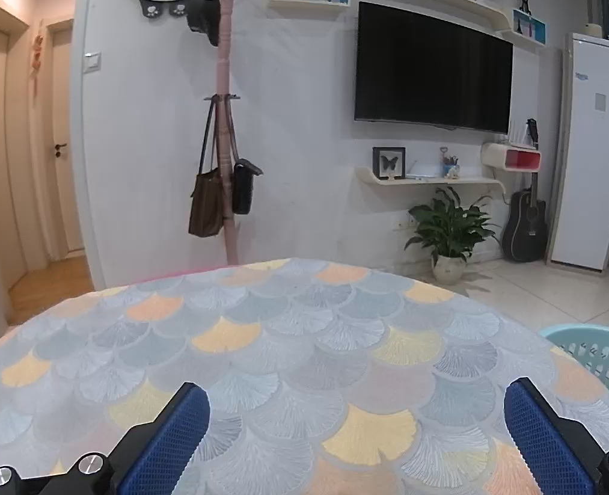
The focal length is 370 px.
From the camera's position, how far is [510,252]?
89.78 inches

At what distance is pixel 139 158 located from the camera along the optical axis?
5.005ft

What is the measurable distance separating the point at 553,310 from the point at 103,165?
238.3 centimetres

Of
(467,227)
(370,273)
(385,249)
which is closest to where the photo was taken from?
(370,273)

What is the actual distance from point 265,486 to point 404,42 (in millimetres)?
1952

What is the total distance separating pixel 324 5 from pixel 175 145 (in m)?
0.943

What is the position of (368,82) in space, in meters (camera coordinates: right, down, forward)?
(0.289, -0.810, 1.665)

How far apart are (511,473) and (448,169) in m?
2.063

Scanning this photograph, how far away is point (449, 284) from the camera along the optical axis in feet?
6.537

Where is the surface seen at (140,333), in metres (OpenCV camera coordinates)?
(-0.147, 0.072, 0.300)

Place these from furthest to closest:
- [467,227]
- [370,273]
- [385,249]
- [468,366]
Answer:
[385,249] > [467,227] > [370,273] > [468,366]

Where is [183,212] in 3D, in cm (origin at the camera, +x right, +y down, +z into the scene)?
(-56.8, -17.1, 166.0)

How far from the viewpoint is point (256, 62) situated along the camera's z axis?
5.088ft

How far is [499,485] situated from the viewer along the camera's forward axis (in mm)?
143

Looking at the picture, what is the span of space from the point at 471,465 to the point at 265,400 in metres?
0.133

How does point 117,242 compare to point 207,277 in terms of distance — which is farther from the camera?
point 117,242

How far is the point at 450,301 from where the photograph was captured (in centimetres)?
32.8

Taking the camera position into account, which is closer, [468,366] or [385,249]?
[468,366]

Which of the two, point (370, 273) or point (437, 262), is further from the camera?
point (437, 262)

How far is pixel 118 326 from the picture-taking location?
1.016ft

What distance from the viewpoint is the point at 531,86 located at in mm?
2023

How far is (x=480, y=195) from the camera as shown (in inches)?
84.66

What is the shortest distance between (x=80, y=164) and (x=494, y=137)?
2318mm
